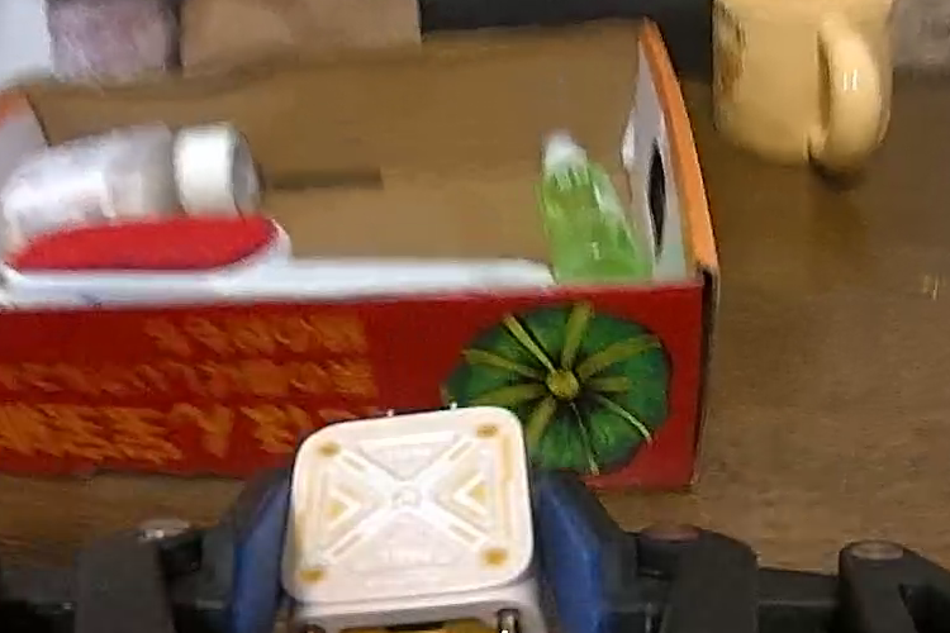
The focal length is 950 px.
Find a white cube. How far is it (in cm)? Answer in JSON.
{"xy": [412, 526], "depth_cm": 12.6}
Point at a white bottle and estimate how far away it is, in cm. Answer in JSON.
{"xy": [127, 171], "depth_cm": 41.7}
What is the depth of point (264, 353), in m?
0.246
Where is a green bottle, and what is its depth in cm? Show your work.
Position in the image: (589, 215)
Edges: (545, 230), (620, 197)
Apparent span = √((620 - 545)² + (230 - 197)²) = 82 px
True span ≈ 3.2 cm
Depth = focal length · true span / apparent span = 950 · 3.2 / 82 = 37.1 cm
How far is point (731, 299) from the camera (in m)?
0.338
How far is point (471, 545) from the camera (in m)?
0.122
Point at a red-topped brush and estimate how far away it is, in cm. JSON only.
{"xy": [152, 247], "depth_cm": 37.0}
